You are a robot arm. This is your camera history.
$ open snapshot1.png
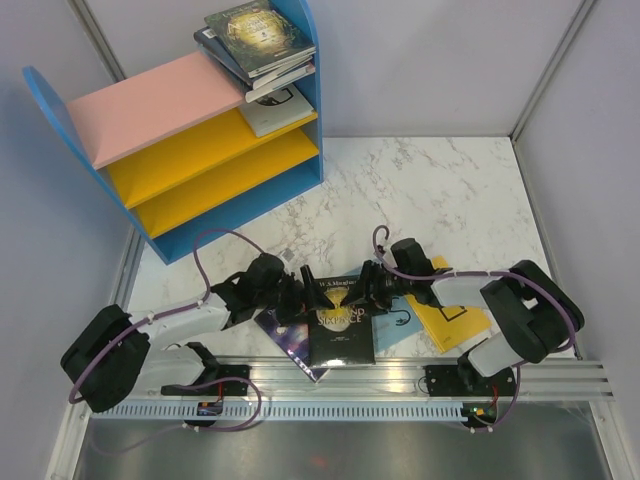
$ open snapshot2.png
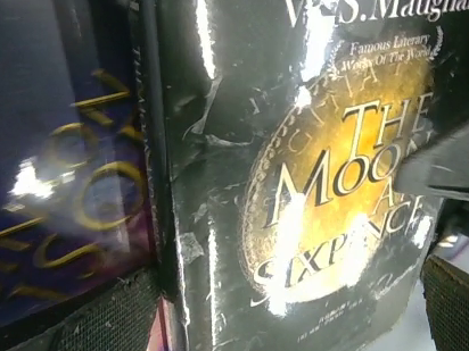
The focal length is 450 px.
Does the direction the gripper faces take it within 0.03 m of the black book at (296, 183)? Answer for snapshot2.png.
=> Yep.
